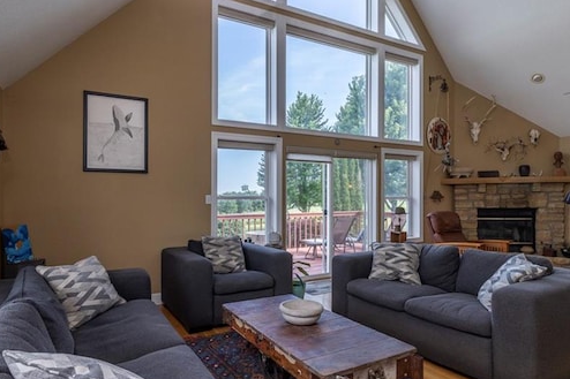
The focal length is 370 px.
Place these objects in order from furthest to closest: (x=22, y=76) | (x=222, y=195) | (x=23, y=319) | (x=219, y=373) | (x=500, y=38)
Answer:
(x=500, y=38), (x=222, y=195), (x=22, y=76), (x=219, y=373), (x=23, y=319)

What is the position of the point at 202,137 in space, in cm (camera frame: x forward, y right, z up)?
(444, -100, 62)

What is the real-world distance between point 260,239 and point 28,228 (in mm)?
2647

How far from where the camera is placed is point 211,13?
15.0 feet

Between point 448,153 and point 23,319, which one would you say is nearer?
point 23,319

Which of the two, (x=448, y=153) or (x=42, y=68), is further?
(x=448, y=153)

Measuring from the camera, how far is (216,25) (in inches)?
181

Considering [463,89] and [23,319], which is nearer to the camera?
[23,319]

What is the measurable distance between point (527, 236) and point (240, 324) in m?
6.26

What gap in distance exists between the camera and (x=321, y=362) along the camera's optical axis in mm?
1758

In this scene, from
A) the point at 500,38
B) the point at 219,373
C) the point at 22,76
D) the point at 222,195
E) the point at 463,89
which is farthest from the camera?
the point at 463,89

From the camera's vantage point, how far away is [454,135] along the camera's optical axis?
274 inches

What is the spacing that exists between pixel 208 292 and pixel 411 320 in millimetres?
1686

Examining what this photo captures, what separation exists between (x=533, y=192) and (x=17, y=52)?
7590mm

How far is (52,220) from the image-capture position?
142 inches

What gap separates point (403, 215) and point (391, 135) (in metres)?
1.36

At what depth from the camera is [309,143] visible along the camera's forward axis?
17.3 ft

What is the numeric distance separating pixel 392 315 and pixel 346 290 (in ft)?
1.83

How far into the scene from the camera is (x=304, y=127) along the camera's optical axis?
537cm

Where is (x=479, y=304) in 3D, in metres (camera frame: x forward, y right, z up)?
(2.60, 1.33, -0.80)

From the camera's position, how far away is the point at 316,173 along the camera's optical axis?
544cm

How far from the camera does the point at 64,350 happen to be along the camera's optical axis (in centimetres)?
159

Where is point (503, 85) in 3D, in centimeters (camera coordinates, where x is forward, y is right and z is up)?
(674, 376, 178)
